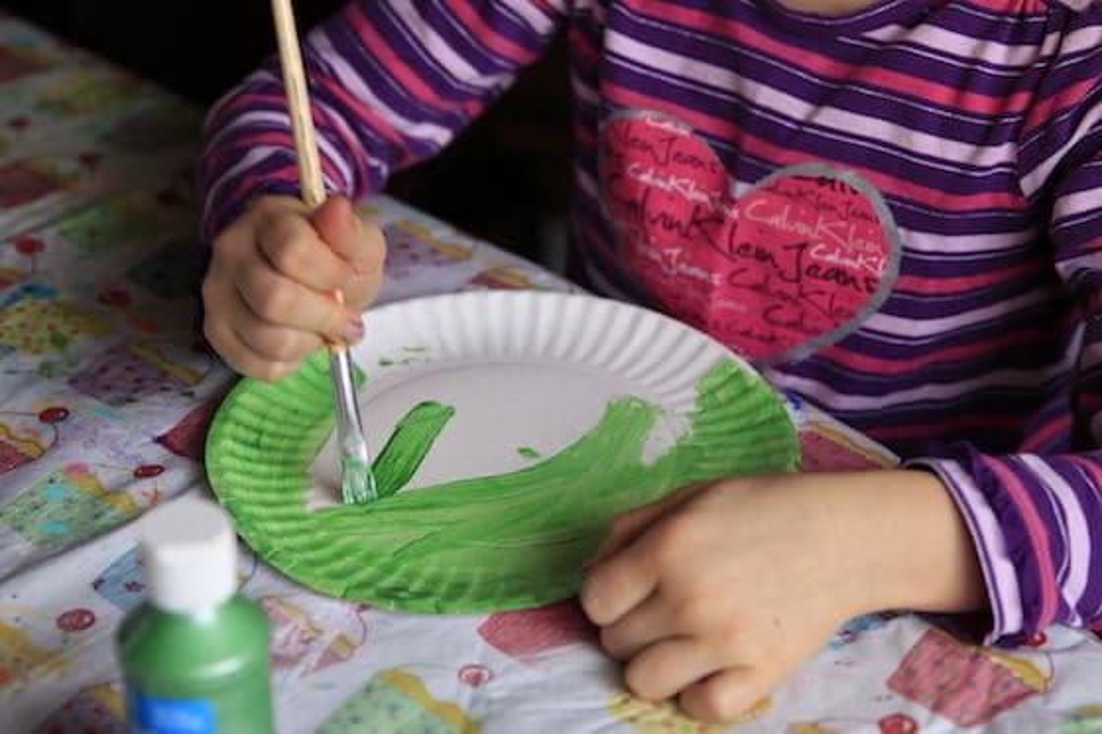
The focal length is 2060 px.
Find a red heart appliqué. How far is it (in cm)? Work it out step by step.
Location: (746, 243)
Edges: (601, 172), (880, 302)
Size in pixels = √((880 − 601)² + (302 − 172)²) = 308 px
Physical size ≈ 14.4 cm
Depth = focal length × physical size / size in pixels = 2060 × 14.4 / 308 = 96.3 cm
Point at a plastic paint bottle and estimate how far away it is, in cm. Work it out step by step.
Location: (195, 630)
Edges: (182, 498), (203, 733)
Size in pixels = √((203 − 182)² + (733 − 498)²) = 236 px
Physical size ≈ 6.8 cm
Depth = focal length × physical size / size in pixels = 2060 × 6.8 / 236 = 59.4 cm
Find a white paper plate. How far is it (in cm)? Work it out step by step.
Location: (496, 445)
Edges: (225, 504), (768, 386)
Size in pixels = √((768 − 225)² + (504 − 386)²) = 556 px
Physical size ≈ 22.0 cm
Depth = focal length × physical size / size in pixels = 2060 × 22.0 / 556 = 81.5 cm
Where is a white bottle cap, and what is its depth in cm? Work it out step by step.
Location: (189, 555)
Edges: (187, 496), (189, 611)
Size in pixels = √((189 − 187)² + (611 − 496)²) = 115 px
Physical size ≈ 3.3 cm
Depth = focal length × physical size / size in pixels = 2060 × 3.3 / 115 = 59.1 cm
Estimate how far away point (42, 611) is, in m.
0.740
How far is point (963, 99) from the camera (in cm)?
87.7
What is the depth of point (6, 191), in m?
1.019
